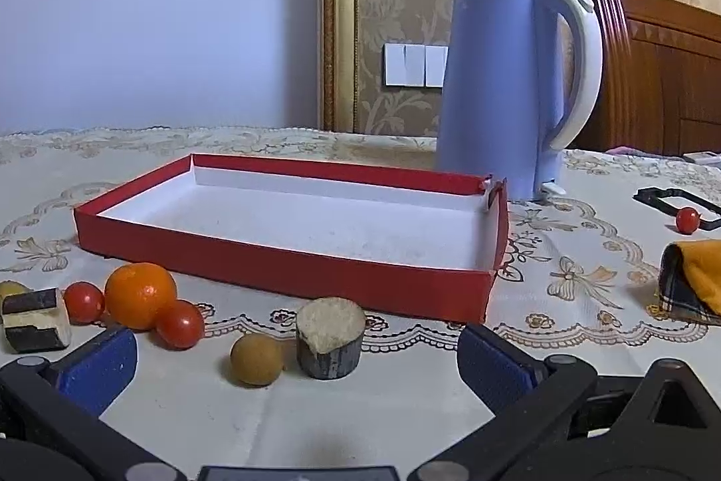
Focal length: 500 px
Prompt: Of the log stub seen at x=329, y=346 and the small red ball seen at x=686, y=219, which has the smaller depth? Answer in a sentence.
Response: It looks like the log stub is nearer.

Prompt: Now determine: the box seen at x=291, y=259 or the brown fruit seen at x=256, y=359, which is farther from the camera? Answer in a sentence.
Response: The box is further away.

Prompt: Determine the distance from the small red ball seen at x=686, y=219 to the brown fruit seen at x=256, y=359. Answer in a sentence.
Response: It's about 44.2 centimeters.

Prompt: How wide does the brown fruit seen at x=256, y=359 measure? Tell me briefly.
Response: Just about 2.7 centimeters.

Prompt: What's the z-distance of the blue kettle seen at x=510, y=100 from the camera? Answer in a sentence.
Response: Its depth is about 46.1 centimeters.

